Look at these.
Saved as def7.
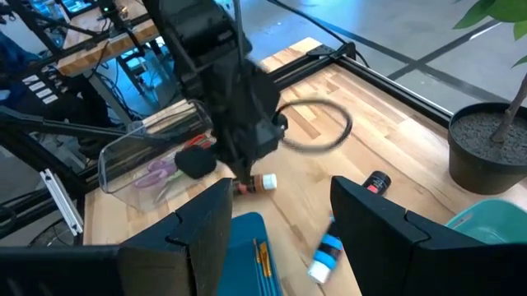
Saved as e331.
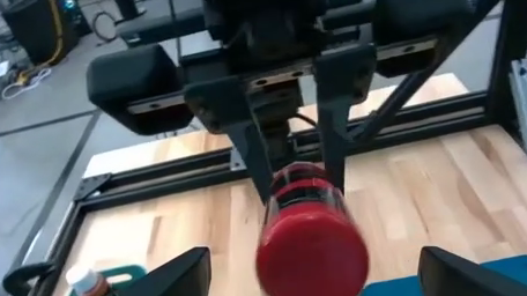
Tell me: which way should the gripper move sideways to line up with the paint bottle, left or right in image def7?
Right.
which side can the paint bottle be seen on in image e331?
Left.
